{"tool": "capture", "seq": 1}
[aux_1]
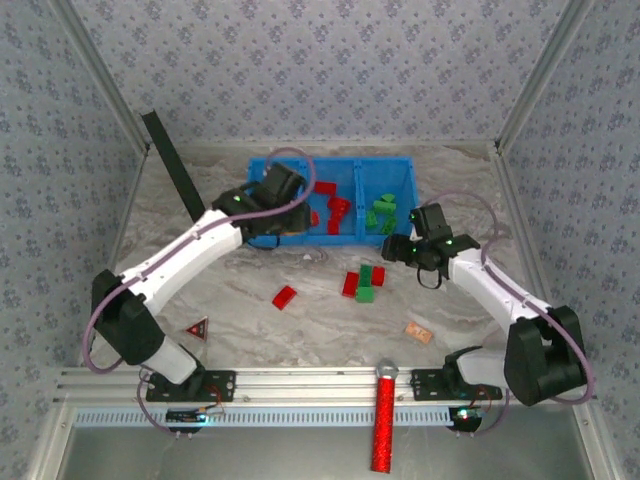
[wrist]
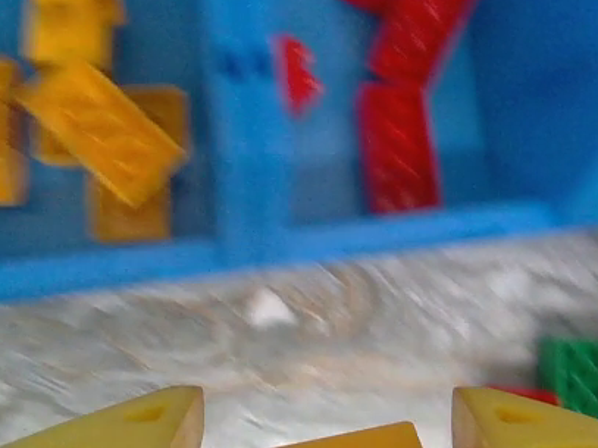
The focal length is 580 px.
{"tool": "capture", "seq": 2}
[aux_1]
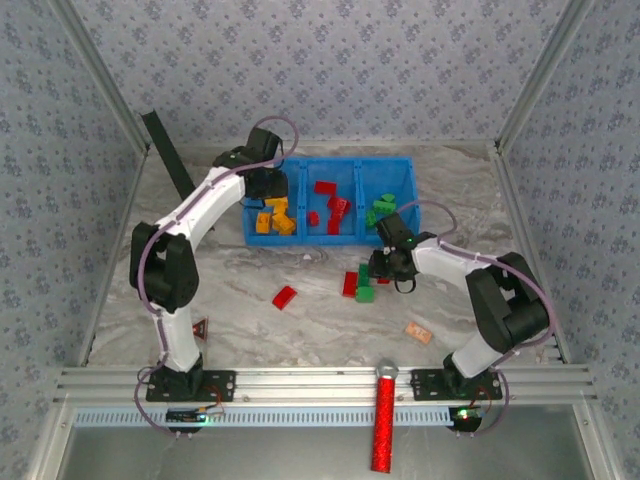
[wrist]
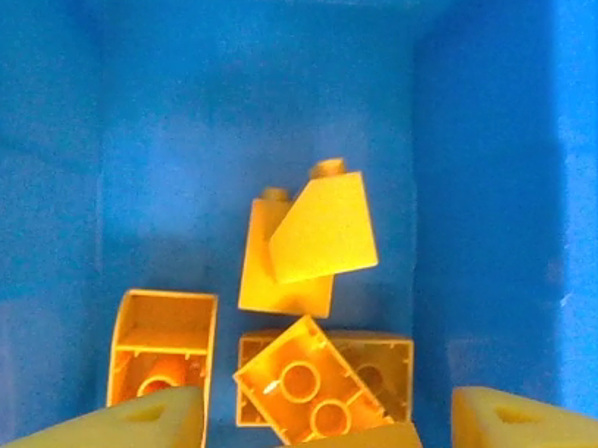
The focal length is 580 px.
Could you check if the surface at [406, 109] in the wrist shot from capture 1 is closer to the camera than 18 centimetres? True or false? False.
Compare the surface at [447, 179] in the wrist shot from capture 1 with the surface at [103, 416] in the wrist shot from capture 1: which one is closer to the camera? The surface at [103, 416] in the wrist shot from capture 1.
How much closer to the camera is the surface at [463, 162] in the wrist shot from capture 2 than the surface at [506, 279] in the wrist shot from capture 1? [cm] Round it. 13 centimetres.
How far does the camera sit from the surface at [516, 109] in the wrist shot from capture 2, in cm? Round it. Approx. 15 centimetres.
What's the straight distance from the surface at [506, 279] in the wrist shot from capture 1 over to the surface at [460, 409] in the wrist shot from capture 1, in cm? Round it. Approx. 24 centimetres.
